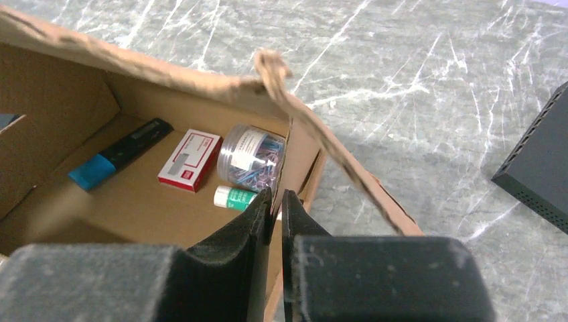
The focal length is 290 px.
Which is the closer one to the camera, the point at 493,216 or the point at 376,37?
the point at 493,216

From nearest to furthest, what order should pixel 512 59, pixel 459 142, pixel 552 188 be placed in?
pixel 552 188 < pixel 459 142 < pixel 512 59

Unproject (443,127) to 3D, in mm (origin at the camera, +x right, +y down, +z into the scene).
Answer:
(178, -37, 333)

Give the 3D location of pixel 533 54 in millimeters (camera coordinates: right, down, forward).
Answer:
(311, -133, 366)

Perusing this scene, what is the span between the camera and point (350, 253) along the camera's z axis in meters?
0.033

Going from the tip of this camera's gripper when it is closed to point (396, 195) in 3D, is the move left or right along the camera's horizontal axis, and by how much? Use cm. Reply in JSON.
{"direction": "right", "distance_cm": 11.9}

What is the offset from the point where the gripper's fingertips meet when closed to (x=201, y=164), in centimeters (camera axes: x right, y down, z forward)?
(-8.3, -1.4, 14.4)

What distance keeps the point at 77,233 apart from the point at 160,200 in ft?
0.252

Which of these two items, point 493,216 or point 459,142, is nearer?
point 493,216

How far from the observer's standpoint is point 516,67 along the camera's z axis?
1.180 feet

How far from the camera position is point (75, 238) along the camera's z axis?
0.263m

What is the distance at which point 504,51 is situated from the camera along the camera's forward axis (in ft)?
1.210

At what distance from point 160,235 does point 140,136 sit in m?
0.112

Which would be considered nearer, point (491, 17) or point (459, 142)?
point (459, 142)

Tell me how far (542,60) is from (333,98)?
0.271 m

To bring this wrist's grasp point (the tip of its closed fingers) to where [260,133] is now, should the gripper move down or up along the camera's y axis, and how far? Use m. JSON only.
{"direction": "up", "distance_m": 0.043}

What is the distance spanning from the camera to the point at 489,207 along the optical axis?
298 mm

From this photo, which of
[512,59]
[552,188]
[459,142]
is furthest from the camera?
[512,59]

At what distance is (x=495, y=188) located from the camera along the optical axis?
305 millimetres

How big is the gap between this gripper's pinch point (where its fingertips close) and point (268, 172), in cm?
11.3

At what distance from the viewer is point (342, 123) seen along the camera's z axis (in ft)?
1.109

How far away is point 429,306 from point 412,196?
0.983 feet

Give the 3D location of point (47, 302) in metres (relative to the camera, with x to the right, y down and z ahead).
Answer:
(-0.025, 0.015, 0.029)

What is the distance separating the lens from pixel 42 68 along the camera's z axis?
0.802ft

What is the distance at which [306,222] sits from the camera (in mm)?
96

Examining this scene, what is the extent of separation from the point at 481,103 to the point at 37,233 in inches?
19.11

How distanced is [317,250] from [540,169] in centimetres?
35.2
